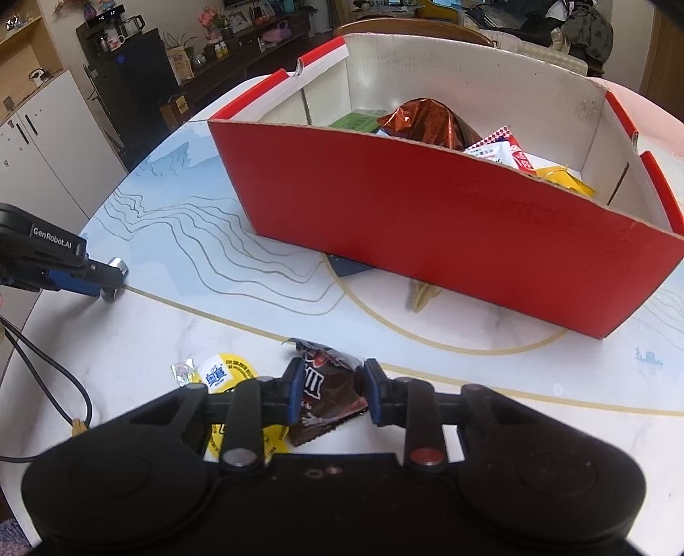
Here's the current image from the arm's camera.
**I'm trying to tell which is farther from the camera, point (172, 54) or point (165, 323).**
Point (172, 54) is the farther one.

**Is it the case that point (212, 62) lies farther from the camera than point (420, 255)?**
yes

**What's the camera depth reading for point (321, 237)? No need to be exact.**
Around 219 mm.

